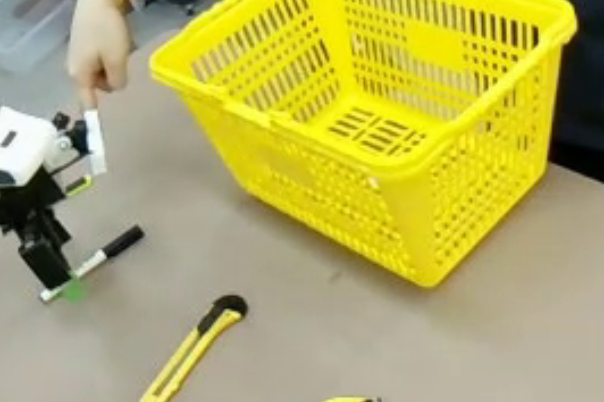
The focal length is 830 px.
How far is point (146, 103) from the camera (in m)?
1.11
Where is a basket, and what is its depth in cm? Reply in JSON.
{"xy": [373, 94], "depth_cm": 95.4}
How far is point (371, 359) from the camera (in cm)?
71.2
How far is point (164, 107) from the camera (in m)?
1.09
